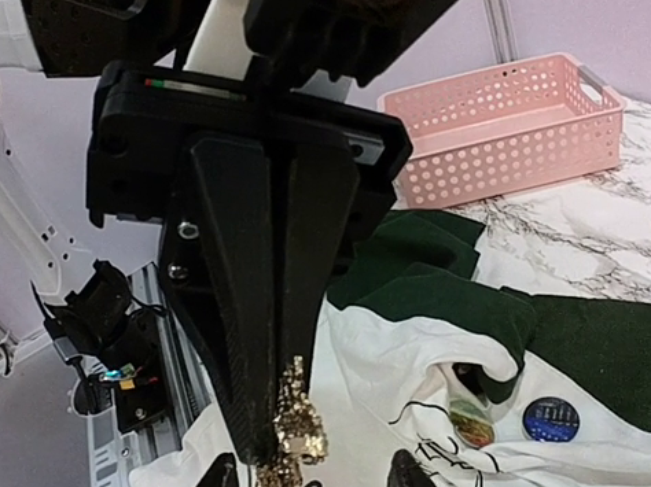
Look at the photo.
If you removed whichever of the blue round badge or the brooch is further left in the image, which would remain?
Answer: The blue round badge
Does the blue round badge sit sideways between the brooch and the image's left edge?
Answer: No
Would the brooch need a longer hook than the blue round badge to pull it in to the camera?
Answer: No
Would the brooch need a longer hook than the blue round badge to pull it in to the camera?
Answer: No
